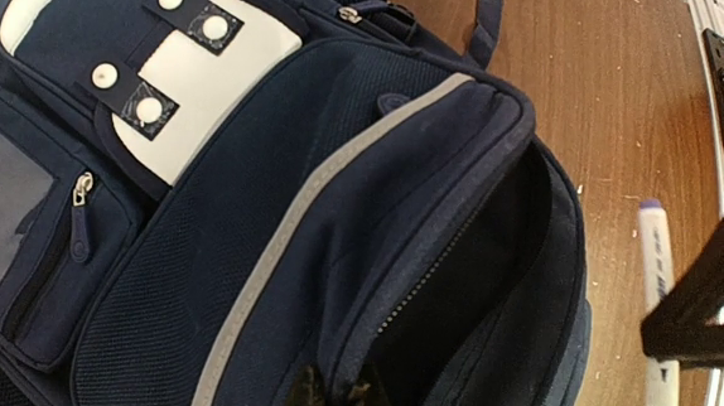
Could the gripper sweep through the whole right half of the photo and hit the marker near (657,261)? Answer: yes
A puck slides from the marker near (657,261) horizontally toward the left border of the image. Will it go over the image's central vertical line? Answer: yes
